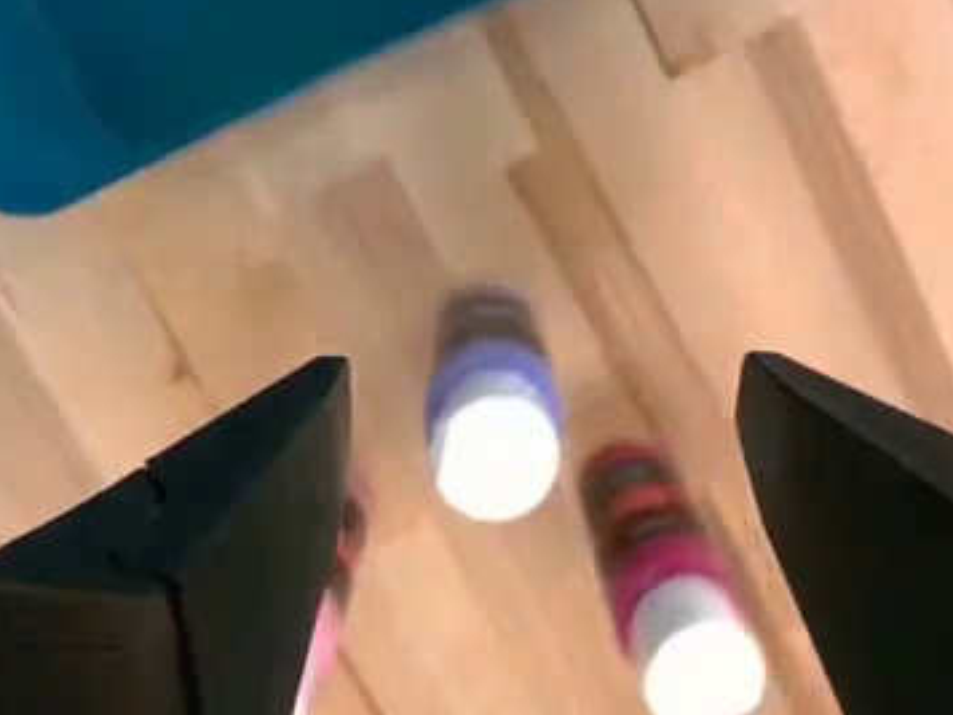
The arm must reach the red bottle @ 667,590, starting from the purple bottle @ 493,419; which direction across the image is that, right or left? Right
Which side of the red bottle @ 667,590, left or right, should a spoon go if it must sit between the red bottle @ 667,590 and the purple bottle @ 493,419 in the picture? Left
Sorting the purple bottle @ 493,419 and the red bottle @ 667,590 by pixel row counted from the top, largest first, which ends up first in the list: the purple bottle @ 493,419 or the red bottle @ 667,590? The red bottle
